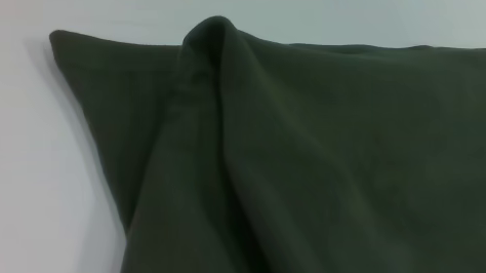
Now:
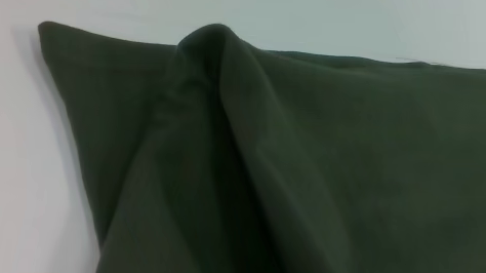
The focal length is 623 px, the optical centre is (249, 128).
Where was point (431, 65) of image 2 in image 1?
[434, 47]
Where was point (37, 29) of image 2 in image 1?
[48, 38]
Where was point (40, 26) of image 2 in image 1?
[51, 35]
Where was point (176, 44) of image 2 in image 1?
[181, 42]
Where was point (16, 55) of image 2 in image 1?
[31, 65]
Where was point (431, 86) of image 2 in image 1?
[435, 67]
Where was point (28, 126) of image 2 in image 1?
[47, 129]
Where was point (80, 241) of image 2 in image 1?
[106, 231]
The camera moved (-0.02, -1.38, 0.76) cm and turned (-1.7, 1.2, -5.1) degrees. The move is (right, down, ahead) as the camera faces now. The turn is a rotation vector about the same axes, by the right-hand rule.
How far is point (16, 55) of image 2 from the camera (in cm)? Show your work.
In image 1: (31, 65)
Lens distortion: small
Without the rotation = (31, 65) rotated by (1.7, -1.2, 5.1) degrees = (23, 26)
Shift in y = 26 - 55 = -29 px
Pixels from centre = 26 - 128 = -102 px
Depth = (focal length · move down - pixels from centre · move ahead) / shift = (623 · (-1.38) - (-102) · 0.76) / (-29) = (-859.74 - (-77.52)) / (-29) = -782.22 / (-29) = 27.0 cm
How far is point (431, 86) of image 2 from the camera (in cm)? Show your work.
In image 1: (435, 67)
Lens distortion: small
Without the rotation = (435, 67) rotated by (1.7, -1.2, 5.1) degrees = (427, 65)
Shift in y = 65 - 86 = -21 px
Pixels from centre = 65 - 128 = -63 px
Depth = (focal length · move down - pixels from centre · move ahead) / shift = (623 · (-1.38) - (-63) · 0.76) / (-21) = (-859.74 - (-47.88)) / (-21) = -811.86 / (-21) = 38.7 cm
